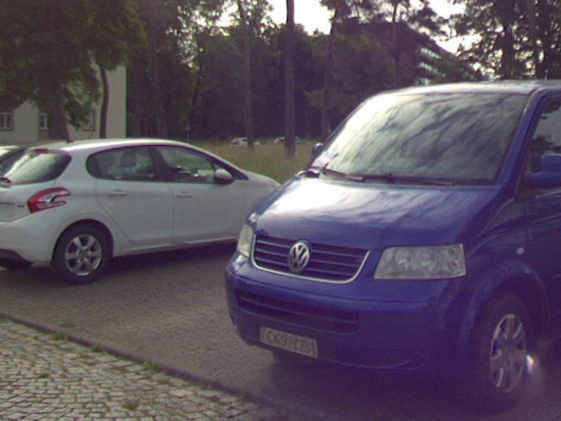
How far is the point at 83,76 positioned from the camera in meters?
39.4

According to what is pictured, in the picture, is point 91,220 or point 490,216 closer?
point 490,216

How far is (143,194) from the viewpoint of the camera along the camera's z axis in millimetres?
9337

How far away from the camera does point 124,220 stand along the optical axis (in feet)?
30.0

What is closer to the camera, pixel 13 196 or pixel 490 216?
pixel 490 216

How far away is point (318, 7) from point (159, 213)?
208 ft

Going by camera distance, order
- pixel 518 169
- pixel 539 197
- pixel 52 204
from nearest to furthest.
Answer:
pixel 539 197, pixel 518 169, pixel 52 204

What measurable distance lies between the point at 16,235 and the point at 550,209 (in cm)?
572

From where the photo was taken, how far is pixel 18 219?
8.77m

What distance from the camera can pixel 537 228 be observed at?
475 cm

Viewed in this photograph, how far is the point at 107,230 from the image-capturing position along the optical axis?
9032mm

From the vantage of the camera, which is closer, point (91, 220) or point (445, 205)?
point (445, 205)

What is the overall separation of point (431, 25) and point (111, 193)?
179 ft

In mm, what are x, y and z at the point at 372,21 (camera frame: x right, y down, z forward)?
(7485, -14828, 64851)

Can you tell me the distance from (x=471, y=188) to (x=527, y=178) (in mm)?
409

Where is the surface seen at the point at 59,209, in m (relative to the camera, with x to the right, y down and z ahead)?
(-2.25, -0.03, 8.74)

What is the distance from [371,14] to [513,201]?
209 feet

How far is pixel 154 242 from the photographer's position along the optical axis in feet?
30.9

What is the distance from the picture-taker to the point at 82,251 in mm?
9036

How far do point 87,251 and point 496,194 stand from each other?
552cm

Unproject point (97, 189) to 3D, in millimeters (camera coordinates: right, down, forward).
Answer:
(-1936, -233, 8987)

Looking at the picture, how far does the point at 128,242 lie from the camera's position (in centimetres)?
922

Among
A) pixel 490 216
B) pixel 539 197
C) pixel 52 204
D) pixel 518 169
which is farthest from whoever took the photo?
pixel 52 204
